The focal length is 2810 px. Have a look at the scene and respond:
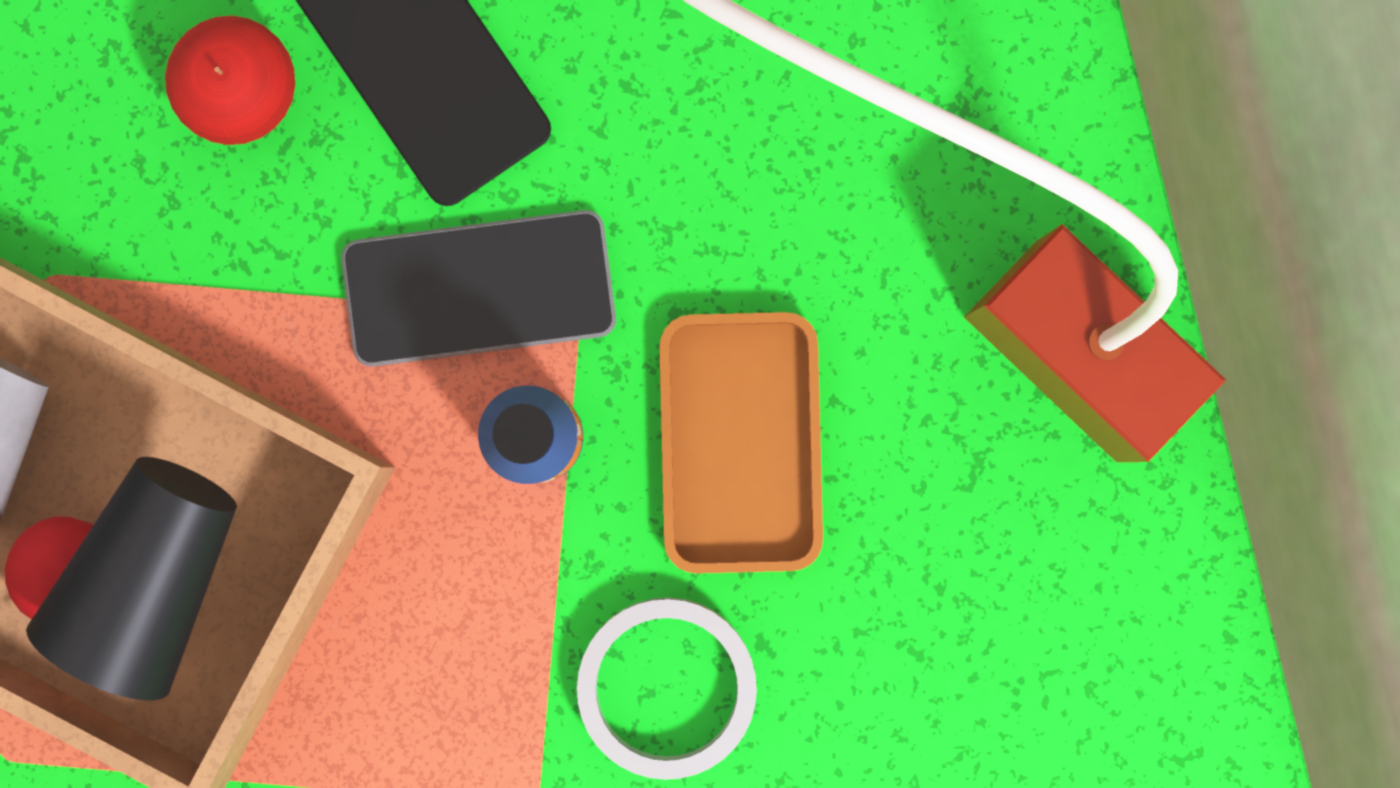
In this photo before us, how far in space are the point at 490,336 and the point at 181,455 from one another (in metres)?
0.179

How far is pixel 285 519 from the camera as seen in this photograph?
1.518 meters

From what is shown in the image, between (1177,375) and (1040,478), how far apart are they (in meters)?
0.136

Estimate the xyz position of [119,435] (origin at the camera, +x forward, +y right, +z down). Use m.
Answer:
(1.520, -0.313, 0.022)

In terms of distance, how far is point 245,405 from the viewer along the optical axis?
1448mm

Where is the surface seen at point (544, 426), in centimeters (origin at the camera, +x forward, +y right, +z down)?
(139.9, -7.7, 1.6)

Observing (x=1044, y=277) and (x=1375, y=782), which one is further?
(x=1375, y=782)

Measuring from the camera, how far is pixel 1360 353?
1431mm

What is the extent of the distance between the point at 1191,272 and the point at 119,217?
0.702 m

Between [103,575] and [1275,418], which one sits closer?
[103,575]

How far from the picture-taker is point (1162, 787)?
1.520 metres

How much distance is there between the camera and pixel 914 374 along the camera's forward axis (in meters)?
1.526

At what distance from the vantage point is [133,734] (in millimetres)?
1502

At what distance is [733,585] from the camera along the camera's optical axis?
1523 mm

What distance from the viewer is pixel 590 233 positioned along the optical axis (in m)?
1.517

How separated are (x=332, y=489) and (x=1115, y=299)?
43.2cm

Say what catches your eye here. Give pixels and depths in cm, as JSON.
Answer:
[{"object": "cup", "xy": [136, 582], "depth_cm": 139.3}, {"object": "bottle", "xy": [530, 435], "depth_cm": 139.9}]
